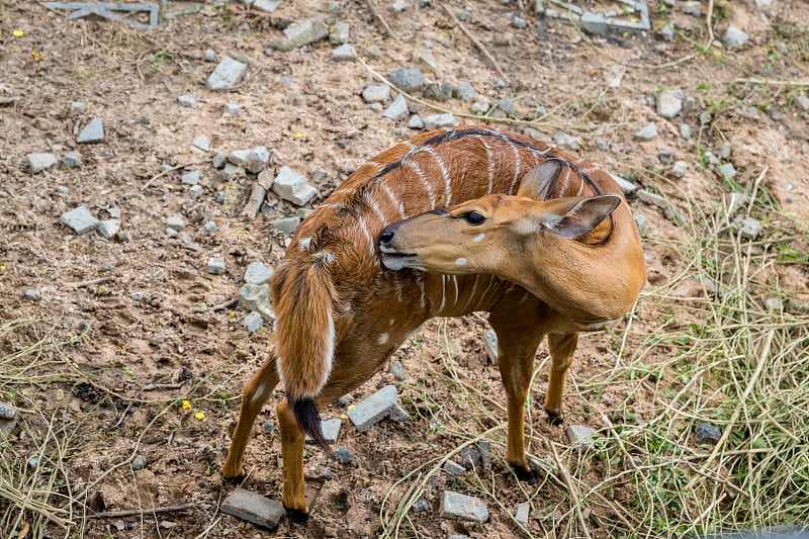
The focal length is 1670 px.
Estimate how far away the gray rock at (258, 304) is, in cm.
853.9
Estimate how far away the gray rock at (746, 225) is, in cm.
1074.2
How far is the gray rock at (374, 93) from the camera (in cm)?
1116.4
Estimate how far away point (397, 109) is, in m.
10.98
